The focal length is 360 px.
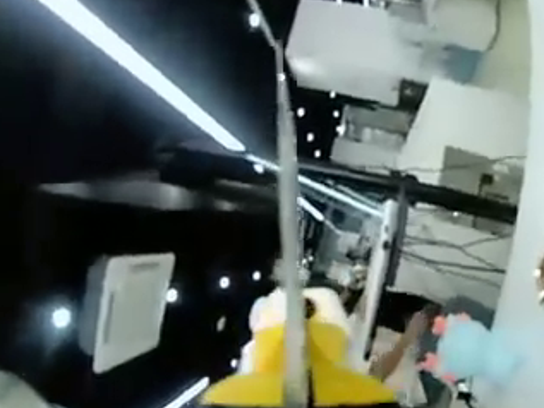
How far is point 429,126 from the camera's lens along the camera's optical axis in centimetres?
174.9

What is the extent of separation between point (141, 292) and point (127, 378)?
127.7 cm

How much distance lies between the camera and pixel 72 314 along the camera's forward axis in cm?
248.3

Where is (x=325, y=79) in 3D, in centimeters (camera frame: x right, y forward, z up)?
(69.9, 460.9, 167.9)

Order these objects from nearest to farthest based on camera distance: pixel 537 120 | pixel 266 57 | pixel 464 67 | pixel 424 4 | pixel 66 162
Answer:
pixel 537 120, pixel 66 162, pixel 424 4, pixel 464 67, pixel 266 57

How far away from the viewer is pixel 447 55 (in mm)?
3621

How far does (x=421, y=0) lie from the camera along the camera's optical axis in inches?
116.04

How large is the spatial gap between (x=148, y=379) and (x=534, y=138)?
4.20m

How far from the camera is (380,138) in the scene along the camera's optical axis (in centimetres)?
534.6

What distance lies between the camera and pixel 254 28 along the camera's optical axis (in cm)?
384.3

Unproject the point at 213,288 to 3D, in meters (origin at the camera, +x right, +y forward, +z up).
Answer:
(-0.754, 4.478, -1.081)

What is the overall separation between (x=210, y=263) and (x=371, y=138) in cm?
308.0

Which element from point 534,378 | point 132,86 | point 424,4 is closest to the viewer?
point 534,378

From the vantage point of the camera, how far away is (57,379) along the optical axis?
2.34m

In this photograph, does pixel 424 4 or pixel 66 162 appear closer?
pixel 66 162

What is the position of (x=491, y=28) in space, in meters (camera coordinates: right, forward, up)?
(2.037, 2.633, 1.681)

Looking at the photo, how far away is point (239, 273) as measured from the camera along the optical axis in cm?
496.4

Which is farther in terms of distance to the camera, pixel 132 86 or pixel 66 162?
pixel 132 86

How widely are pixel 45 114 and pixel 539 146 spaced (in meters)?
2.45

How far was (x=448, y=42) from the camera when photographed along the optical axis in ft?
10.15

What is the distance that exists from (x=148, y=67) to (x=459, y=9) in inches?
110.01

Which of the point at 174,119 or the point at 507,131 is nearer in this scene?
the point at 507,131

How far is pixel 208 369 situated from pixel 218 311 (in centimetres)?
99.4
